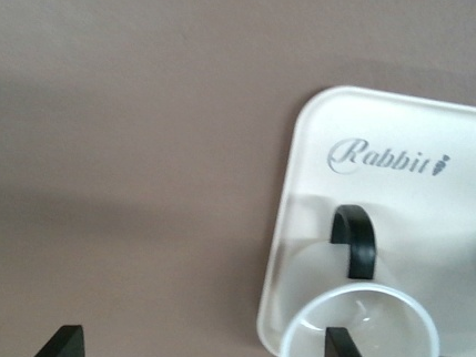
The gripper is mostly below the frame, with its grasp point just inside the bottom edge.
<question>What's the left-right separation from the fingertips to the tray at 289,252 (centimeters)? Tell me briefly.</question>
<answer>5.5 cm right, more or less.</answer>
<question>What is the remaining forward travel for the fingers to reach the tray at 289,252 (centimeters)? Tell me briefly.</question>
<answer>Close to 16.9 cm.</answer>
